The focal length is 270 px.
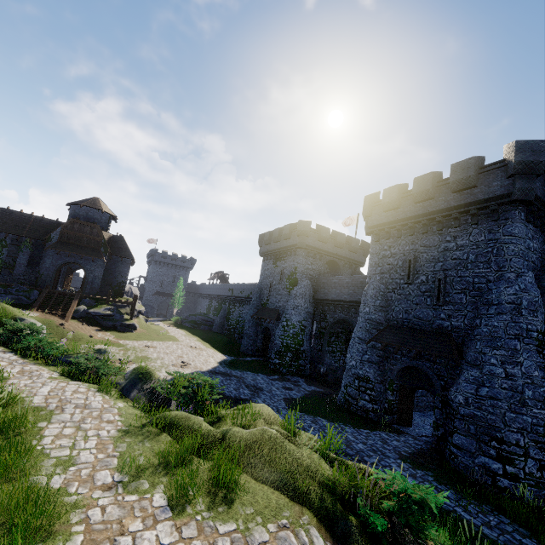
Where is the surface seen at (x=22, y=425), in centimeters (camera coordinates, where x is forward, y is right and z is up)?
(635, -582, -356)

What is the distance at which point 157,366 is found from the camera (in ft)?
70.8

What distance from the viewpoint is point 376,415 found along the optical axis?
61.2 feet

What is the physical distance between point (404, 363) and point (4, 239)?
44801 millimetres

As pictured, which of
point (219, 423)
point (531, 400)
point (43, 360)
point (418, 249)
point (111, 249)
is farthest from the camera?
point (111, 249)

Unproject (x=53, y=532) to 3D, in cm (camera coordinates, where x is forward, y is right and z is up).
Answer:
(401, -323, -383)

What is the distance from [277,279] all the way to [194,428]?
28138 millimetres

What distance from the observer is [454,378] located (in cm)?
1549

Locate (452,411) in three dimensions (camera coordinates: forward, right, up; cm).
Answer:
(1489, 984, -761)

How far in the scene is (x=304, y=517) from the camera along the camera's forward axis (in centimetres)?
524

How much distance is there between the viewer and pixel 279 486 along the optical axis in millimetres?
5871

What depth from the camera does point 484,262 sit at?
50.6 feet

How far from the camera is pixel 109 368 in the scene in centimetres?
1230

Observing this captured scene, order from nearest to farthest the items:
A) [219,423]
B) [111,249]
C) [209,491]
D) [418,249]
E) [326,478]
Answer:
[209,491] < [326,478] < [219,423] < [418,249] < [111,249]

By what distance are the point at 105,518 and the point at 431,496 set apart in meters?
5.71

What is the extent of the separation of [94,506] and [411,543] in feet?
19.0

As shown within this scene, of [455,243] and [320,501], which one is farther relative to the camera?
[455,243]

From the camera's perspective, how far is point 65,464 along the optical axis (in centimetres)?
550

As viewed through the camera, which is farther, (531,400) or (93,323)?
(93,323)

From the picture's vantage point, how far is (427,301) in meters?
17.8

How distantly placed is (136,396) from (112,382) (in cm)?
201

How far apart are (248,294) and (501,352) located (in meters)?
38.2

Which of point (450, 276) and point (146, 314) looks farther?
point (146, 314)
